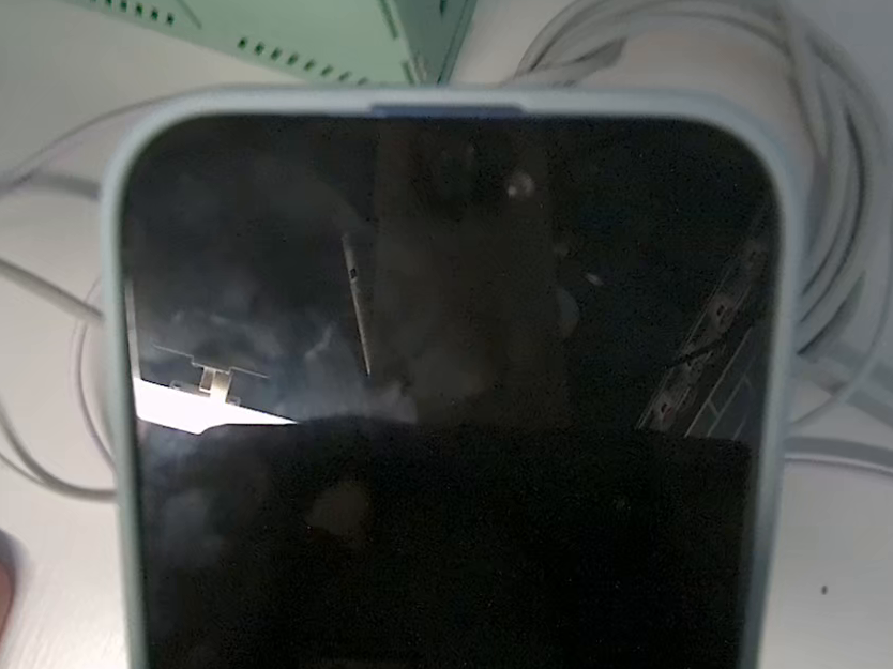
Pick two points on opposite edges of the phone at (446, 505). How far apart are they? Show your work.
Real size ≈ 7.4 cm
Edges: (121, 505), (773, 505)
Size in pixels = 773 - 121 = 652 px
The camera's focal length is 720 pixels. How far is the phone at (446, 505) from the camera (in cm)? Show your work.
Distance from the camera = focal length · real size / size in pixels = 720 · 7.4 / 652 = 8.2 cm
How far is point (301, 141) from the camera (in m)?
0.076
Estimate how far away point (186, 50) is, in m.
0.266
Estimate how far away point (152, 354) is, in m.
0.080
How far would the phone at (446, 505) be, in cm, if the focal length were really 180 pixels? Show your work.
Distance from the camera = focal length · real size / size in pixels = 180 · 7.4 / 652 = 2.0 cm
